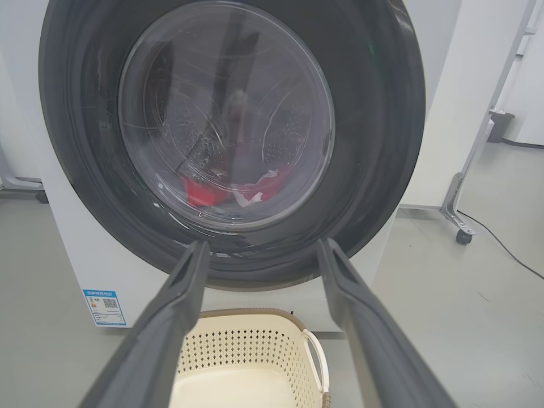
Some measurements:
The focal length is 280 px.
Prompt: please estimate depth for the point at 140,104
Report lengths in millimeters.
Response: 398 mm

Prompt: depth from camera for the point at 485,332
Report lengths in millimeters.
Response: 690 mm

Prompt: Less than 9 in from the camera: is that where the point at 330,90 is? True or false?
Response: false

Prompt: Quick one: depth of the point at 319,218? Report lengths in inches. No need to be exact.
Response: 17 in

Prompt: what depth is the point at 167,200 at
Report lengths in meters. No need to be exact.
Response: 0.44 m

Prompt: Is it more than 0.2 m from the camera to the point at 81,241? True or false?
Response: true

